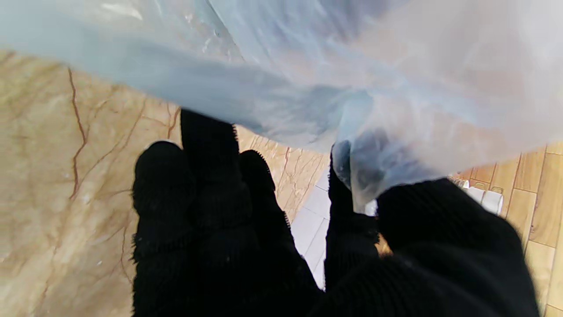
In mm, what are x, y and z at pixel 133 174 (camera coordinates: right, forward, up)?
(-99, 160, -11)

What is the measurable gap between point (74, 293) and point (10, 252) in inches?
2.13

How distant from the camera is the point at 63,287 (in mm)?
148

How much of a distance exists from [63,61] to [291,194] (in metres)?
0.320

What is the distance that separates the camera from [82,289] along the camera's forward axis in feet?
0.521

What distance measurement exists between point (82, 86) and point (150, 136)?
47 mm

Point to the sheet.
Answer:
(307, 66)

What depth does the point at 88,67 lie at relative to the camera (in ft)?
0.386

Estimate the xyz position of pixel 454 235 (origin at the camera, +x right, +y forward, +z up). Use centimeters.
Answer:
(4.1, 5.7, -1.8)

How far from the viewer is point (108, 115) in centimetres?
13.6

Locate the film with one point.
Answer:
(364, 176)

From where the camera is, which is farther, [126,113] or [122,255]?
[122,255]

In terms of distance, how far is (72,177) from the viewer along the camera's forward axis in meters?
0.132

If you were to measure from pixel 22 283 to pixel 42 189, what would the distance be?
5.7 centimetres

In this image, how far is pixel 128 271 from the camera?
0.184 meters

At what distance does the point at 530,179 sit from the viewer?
35.9cm

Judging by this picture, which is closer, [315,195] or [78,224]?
[78,224]

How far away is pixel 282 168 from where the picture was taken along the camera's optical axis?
33.2cm

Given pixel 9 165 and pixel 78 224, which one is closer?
pixel 9 165
